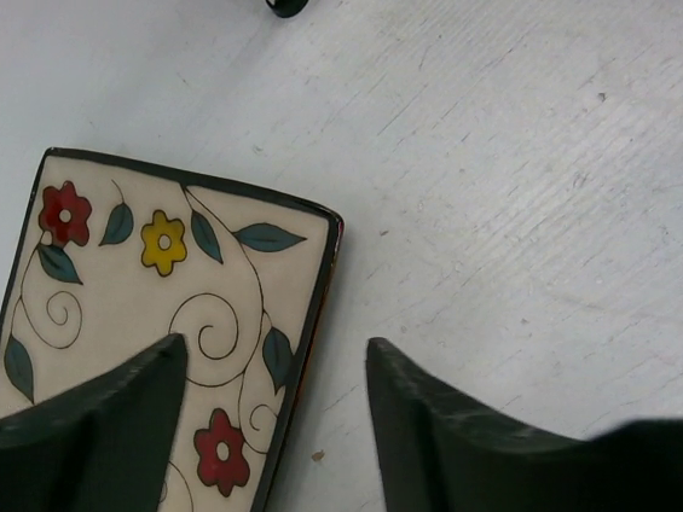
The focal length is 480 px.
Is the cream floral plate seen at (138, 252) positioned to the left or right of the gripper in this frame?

left

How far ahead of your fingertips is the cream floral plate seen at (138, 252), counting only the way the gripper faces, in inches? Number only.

3.9

